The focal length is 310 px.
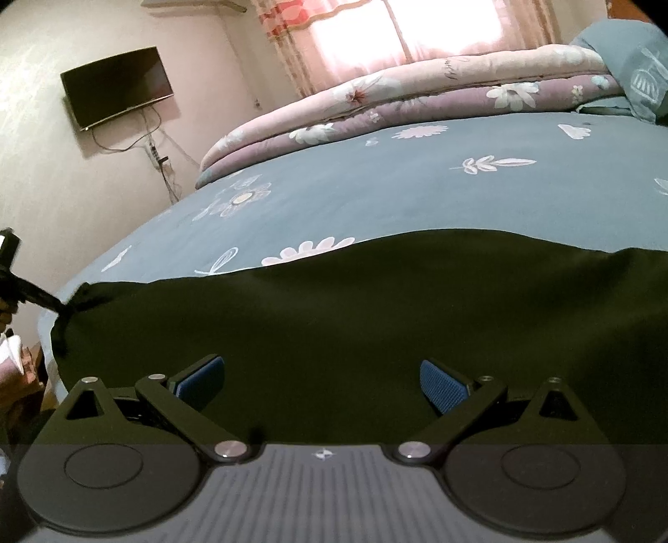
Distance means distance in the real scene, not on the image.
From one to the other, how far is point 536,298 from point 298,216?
359 mm

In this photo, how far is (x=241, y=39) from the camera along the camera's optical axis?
2077mm

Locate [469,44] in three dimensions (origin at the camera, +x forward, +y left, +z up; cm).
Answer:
(151.1, -101.9, 172.2)

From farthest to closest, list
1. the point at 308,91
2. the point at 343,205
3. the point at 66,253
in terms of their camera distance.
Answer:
the point at 308,91, the point at 66,253, the point at 343,205

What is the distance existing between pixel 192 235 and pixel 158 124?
1.644 m

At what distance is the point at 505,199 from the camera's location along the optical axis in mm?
287

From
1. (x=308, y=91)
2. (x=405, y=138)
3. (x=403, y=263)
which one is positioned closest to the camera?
(x=403, y=263)

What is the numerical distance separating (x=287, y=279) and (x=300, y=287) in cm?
1.8

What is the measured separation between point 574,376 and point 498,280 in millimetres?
82

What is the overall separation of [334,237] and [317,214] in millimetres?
91

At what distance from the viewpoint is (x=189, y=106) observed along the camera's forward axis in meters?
1.807

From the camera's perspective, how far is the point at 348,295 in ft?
0.737

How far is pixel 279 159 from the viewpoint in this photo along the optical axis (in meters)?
1.029

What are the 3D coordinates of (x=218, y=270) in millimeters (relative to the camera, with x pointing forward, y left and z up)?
(388, 139, 23)

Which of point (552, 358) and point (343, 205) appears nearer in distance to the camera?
point (552, 358)

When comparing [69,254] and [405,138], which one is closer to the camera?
[405,138]

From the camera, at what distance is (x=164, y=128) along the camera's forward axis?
5.495 ft

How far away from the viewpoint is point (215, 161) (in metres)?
1.357

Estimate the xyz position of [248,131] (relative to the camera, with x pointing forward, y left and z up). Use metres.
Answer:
(1.190, 0.327, 0.673)

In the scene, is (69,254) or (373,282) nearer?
(373,282)

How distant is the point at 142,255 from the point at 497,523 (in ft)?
2.609

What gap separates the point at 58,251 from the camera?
3.889ft

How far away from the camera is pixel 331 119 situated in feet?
3.267
